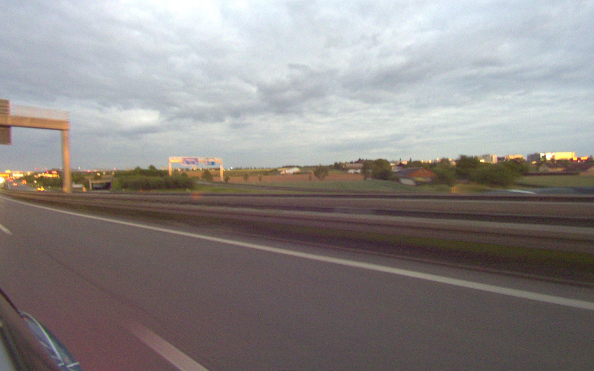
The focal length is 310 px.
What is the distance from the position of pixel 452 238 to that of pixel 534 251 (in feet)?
5.15

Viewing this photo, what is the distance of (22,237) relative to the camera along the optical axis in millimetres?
9963

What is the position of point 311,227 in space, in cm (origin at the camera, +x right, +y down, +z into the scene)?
(48, 107, 793)

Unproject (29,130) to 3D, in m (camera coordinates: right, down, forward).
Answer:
(-26.06, -5.26, 30.61)

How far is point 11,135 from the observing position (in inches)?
1192

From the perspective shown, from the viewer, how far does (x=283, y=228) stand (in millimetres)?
10099

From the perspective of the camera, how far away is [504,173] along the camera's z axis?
262 ft

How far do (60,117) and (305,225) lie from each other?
1375 inches

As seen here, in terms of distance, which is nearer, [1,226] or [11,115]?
[1,226]

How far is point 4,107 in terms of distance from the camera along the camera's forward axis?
2981 centimetres

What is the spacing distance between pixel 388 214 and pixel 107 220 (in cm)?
1438

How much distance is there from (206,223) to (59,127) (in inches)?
1096

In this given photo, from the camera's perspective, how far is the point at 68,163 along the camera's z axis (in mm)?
32440

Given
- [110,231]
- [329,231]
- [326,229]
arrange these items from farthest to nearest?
1. [110,231]
2. [329,231]
3. [326,229]

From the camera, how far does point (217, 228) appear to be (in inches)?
459

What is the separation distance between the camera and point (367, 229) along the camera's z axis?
6.89m

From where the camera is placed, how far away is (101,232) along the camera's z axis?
1122 centimetres

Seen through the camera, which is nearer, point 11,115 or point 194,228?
point 194,228

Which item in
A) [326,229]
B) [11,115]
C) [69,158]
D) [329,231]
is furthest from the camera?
[69,158]

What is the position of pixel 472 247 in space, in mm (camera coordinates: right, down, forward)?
(3610, 1233, 6190)

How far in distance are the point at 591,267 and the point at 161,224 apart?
43.6 ft

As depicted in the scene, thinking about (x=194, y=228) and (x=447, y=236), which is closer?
(x=447, y=236)

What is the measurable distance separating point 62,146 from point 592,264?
133ft
